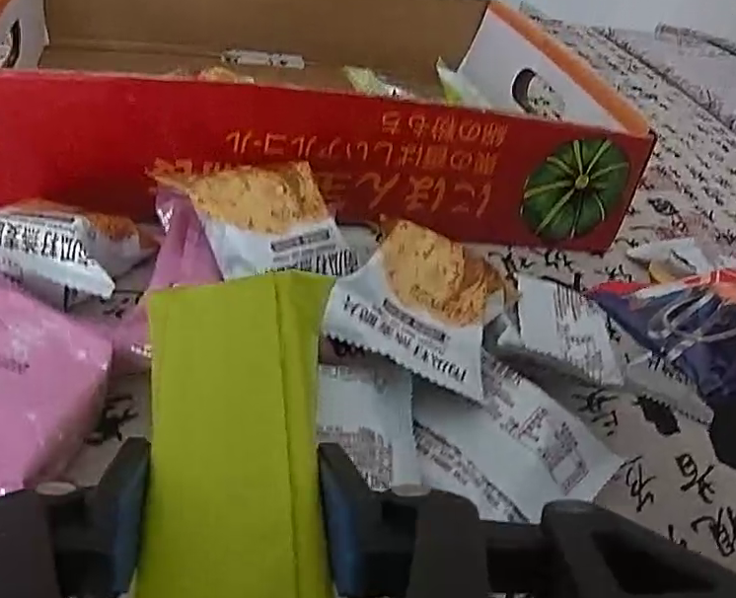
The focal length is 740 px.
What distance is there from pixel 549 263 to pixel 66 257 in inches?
9.12

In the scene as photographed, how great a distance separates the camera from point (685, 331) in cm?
20.5

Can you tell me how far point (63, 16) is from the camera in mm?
447

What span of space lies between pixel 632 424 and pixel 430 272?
10.4cm

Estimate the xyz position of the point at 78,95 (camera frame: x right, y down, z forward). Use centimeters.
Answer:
(-11.1, -8.0, 26.5)

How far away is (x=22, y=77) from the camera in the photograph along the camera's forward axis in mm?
255

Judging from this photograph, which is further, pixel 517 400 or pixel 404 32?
pixel 404 32

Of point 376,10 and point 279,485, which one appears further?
point 376,10

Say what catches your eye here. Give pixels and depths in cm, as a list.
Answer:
- red cardboard box (242, 123): 29.0 cm
- long lime-green packet (233, 411): 13.9 cm

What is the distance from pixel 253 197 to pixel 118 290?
0.206ft

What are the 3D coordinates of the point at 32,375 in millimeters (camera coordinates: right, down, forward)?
(-97, 23, 199)

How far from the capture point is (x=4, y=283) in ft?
0.744

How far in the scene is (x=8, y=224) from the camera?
23.3 cm

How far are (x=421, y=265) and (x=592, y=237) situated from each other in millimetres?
147

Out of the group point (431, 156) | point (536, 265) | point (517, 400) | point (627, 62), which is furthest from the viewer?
point (627, 62)

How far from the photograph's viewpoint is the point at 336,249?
266mm

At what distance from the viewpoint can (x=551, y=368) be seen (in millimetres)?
276

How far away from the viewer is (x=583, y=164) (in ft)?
1.121
